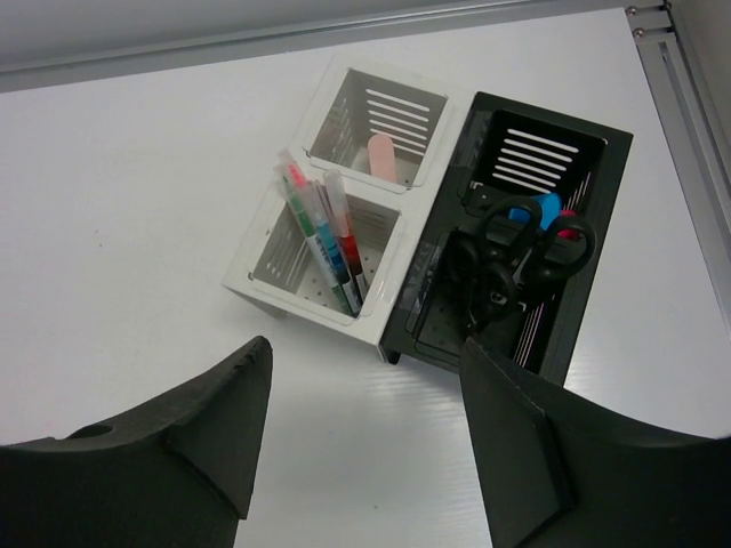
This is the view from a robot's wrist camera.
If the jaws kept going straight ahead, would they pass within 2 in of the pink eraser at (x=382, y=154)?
Nope

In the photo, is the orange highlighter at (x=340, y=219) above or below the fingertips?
The orange highlighter at (x=340, y=219) appears above the fingertips in the photo.

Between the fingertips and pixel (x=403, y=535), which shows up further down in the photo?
Pixel (x=403, y=535) is further down in the photo.

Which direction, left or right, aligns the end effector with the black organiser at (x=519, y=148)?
The black organiser at (x=519, y=148)? right.

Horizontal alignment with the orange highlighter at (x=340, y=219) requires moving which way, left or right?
Left, that's it.

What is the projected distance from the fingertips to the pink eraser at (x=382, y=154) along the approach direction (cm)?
I'd say 24.0 cm.

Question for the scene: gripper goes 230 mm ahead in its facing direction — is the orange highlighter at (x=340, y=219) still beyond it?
Nope

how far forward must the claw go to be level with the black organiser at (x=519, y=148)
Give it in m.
About 0.209 m, forward only.

